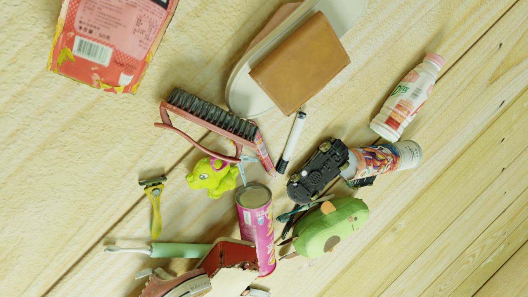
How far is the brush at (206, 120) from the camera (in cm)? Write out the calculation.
Edge pixels: (160, 102), (255, 148)
True size parallel to the image plane ≈ 15.4 cm
Apparent size = √((255 - 160)² + (148 - 102)²) = 106 px
Focal length ≈ 380 px
Distance = focal length × true size / apparent size = 380 × 15.4 / 106 = 55.2 cm
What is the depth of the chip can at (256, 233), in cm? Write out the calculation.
Edge pixels: (252, 182), (259, 277)
True size parallel to the image plane ≈ 19.1 cm
Apparent size = √((259 - 252)² + (277 - 182)²) = 95 px
Distance = focal length × true size / apparent size = 380 × 19.1 / 95 = 76.4 cm
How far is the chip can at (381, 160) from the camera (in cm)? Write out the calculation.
Edge pixels: (341, 171), (422, 159)
True size parallel to the image plane ≈ 18.3 cm
Apparent size = √((422 - 341)² + (171 - 159)²) = 82 px
Distance = focal length × true size / apparent size = 380 × 18.3 / 82 = 84.8 cm
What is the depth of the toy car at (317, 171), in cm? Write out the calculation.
Edge pixels: (343, 143), (292, 200)
True size parallel to the image plane ≈ 15.7 cm
Apparent size = √((343 - 292)² + (200 - 143)²) = 76 px
Distance = focal length × true size / apparent size = 380 × 15.7 / 76 = 78.5 cm
